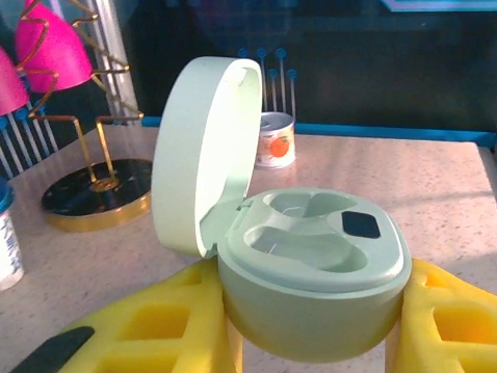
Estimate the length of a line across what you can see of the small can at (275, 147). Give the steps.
True span ≈ 8.8 cm
Edge pixels: (275, 112), (275, 167)
Span in the image = 167 - 112 = 55 px
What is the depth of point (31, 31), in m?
0.51
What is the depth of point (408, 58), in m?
0.68
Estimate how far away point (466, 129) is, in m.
0.71
